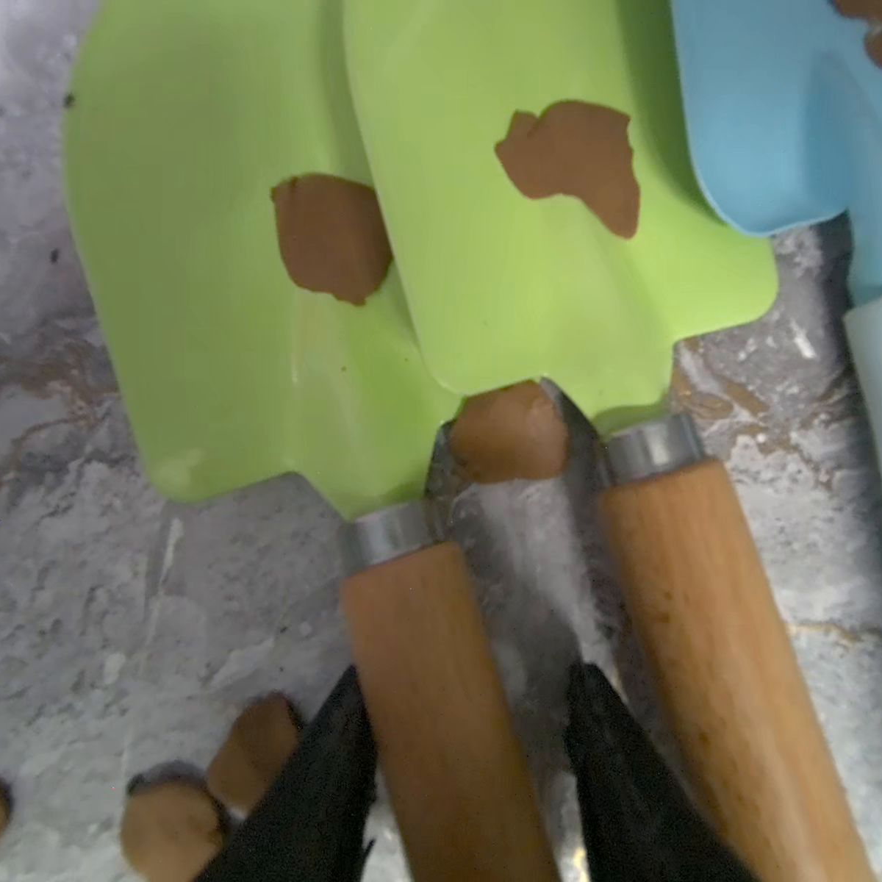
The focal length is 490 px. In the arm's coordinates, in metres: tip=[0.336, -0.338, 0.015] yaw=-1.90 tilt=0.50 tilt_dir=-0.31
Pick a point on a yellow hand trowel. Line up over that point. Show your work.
Yellow hand trowel: pixel (268, 378)
Going straight down, the gripper lands at: (482, 696)
Gap right in the image ≈ -0.038 m
Gap up in the image ≈ 0.058 m
Image right, in the arm's axes = (cos(yaw), sin(yaw)) = (cos(-1.90), sin(-1.90)) = (-0.323, -0.946)
Image up, in the arm's axes = (-sin(yaw), cos(yaw)) = (0.946, -0.323)
Move = gap right · image right + gap up · image up = -0.038 · (-0.323, -0.946) + 0.058 · (0.946, -0.323) = (0.067, 0.017) m
New position = tip + move = (0.336, -0.338) + (0.067, 0.017) = (0.403, -0.321) m
Distance to move = √(0.067² + 0.017²) = 0.069 m
Lined up before the move (within 0.02 m)? 0.069 ≥ 0.02, so no
